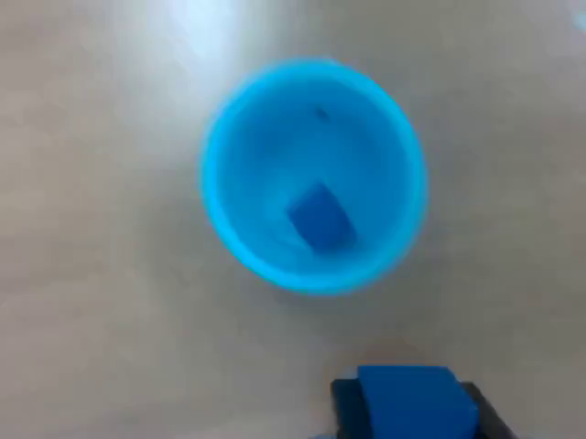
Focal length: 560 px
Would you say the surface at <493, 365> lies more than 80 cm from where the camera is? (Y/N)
N

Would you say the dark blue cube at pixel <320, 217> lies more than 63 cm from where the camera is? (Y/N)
N

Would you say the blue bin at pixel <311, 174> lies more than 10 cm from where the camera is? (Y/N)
Y

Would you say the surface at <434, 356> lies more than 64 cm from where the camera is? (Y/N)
N

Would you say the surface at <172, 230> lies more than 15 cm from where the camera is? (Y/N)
Y

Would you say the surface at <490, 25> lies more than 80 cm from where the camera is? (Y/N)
N

